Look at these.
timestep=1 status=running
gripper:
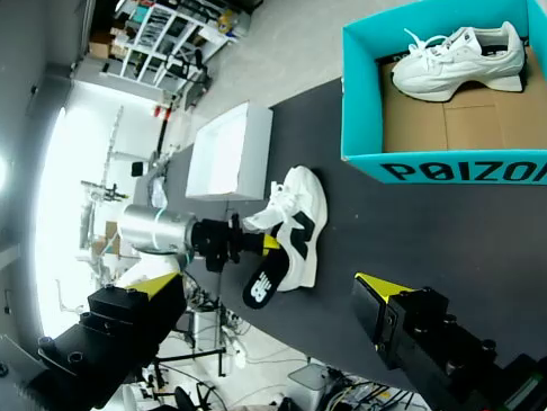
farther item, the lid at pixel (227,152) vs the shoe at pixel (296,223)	The lid
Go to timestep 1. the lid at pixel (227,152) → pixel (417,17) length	77.6 cm
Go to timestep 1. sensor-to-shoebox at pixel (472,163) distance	22.1 cm
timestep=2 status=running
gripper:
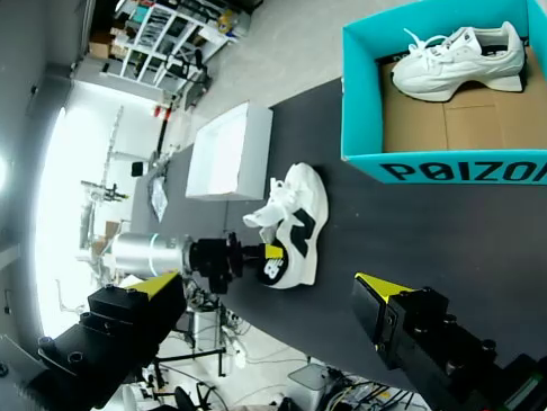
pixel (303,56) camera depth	180.4 cm
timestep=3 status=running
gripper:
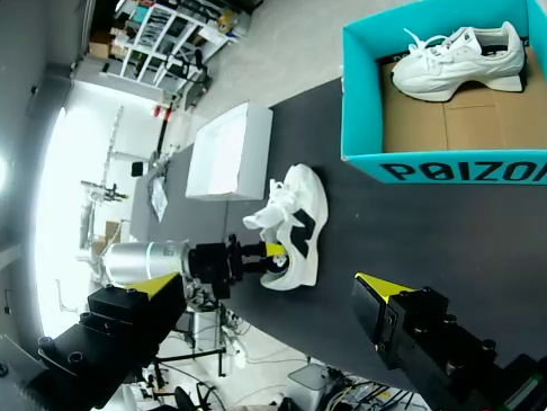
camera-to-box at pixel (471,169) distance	24.1 cm
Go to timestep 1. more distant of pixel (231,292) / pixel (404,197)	Pixel (231,292)
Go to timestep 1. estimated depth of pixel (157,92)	431.3 cm
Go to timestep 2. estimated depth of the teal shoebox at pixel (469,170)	24.8 cm
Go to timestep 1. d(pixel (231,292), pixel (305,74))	174.6 cm
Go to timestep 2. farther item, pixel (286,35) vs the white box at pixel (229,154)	Pixel (286,35)
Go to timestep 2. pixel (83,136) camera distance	343.0 cm
